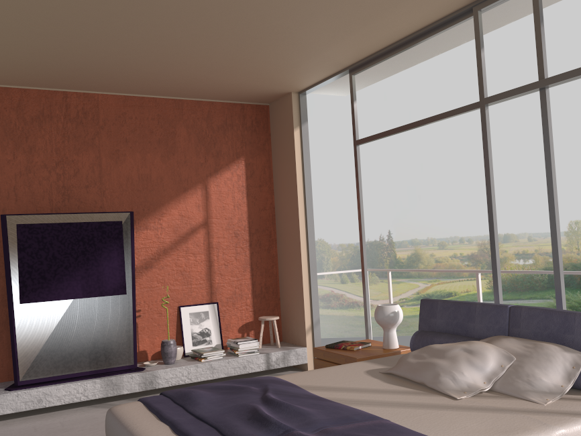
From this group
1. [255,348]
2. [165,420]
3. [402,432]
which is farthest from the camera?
[255,348]

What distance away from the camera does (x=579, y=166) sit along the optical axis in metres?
22.0

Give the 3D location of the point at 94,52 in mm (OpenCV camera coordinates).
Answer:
(-1677, -1414, 5086)

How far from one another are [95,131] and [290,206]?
89.9 inches

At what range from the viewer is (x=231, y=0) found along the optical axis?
4.18 metres

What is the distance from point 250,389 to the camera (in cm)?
341

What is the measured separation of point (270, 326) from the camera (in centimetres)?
689

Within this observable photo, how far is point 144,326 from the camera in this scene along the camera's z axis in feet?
20.9

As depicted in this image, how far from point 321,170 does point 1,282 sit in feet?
61.3

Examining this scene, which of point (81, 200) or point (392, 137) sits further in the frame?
point (392, 137)

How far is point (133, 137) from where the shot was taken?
6457 mm

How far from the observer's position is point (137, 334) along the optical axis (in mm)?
6335

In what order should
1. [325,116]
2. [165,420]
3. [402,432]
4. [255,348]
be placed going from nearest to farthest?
[402,432], [165,420], [255,348], [325,116]

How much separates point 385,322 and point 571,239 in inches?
782

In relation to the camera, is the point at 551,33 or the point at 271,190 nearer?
the point at 271,190

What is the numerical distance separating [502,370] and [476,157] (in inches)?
811

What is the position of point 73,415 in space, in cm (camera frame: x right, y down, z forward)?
(-196, 178, 537)

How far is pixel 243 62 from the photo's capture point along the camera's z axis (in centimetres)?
560

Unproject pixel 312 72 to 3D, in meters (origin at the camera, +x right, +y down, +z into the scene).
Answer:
(0.23, -1.48, 6.06)

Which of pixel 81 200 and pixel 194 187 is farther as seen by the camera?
pixel 194 187

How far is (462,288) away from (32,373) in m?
19.4

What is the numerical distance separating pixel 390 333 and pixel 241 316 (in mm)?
2665

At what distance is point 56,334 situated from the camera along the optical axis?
18.1 feet
